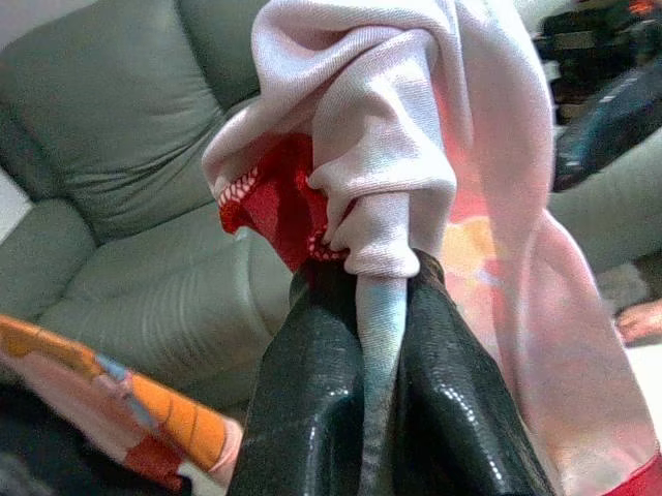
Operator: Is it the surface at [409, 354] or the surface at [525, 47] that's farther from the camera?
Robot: The surface at [525, 47] is the more distant one.
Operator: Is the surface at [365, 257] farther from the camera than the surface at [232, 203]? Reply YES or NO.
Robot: NO.
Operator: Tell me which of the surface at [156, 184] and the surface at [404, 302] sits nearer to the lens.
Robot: The surface at [404, 302], it seems.
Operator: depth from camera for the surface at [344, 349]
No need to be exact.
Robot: Somewhere near 6cm.
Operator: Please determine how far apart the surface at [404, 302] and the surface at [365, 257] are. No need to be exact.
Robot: About 1cm, straight-line.
